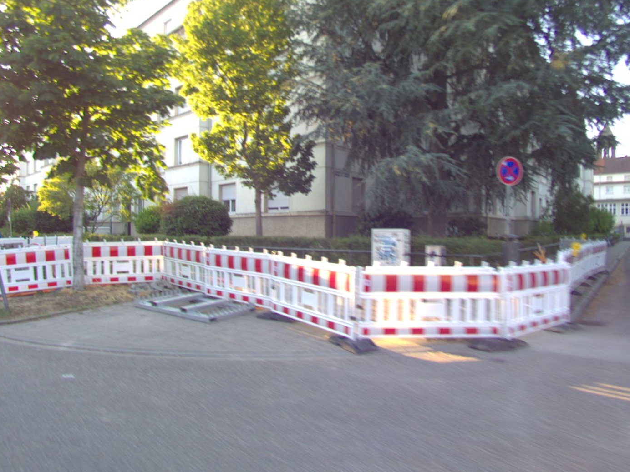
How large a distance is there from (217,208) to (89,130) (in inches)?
383

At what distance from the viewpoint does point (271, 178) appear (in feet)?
56.0

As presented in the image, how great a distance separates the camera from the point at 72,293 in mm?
9443

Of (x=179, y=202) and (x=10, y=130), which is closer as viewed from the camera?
(x=10, y=130)

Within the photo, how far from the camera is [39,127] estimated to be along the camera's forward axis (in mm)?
8897

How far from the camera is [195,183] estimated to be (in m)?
25.5

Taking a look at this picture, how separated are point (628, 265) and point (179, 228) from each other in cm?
2103

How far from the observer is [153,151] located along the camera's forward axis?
10109 mm

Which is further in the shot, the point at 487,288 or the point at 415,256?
the point at 415,256

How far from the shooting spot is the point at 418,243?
400 inches

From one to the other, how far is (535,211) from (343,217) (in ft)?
53.6

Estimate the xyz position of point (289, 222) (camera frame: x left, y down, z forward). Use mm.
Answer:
(1230, -608, 21284)

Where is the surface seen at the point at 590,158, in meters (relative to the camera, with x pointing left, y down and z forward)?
(-9.88, -2.70, 16.95)

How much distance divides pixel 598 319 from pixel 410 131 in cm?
652

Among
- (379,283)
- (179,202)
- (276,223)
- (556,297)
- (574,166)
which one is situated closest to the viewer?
(379,283)

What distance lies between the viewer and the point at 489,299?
21.6ft

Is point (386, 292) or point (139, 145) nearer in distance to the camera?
point (386, 292)

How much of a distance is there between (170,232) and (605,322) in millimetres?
14539

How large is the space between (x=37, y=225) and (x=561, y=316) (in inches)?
1347

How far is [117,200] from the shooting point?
3047 cm

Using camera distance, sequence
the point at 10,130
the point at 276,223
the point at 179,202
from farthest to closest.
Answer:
the point at 276,223 → the point at 179,202 → the point at 10,130

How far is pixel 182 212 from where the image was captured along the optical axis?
58.7 feet

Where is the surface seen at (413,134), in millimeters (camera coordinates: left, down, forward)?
(-2731, -2756, 12807)
